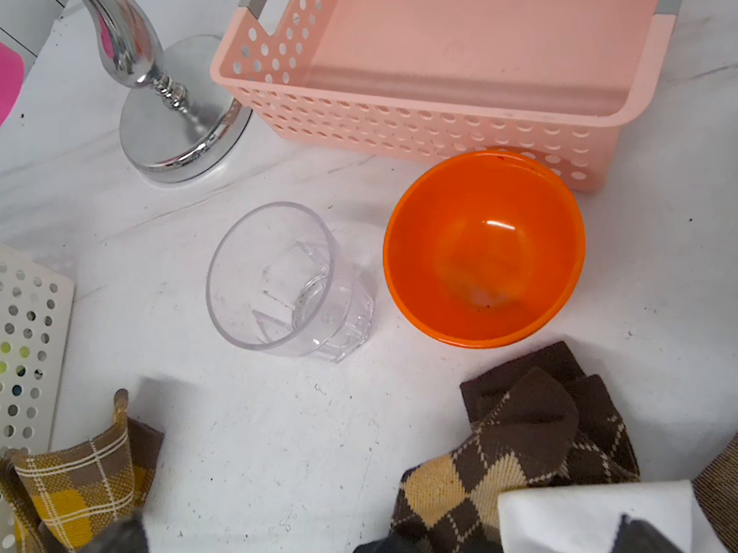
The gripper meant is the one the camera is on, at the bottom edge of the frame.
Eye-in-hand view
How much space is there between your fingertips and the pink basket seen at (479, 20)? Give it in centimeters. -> 39.0
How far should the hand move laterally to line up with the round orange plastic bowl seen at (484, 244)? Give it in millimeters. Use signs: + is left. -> -66
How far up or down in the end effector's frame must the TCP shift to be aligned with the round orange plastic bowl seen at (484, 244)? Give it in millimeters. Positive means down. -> 31
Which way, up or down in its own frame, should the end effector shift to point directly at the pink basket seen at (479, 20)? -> up
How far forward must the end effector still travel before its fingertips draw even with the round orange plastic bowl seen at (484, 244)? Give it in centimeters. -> 22.2
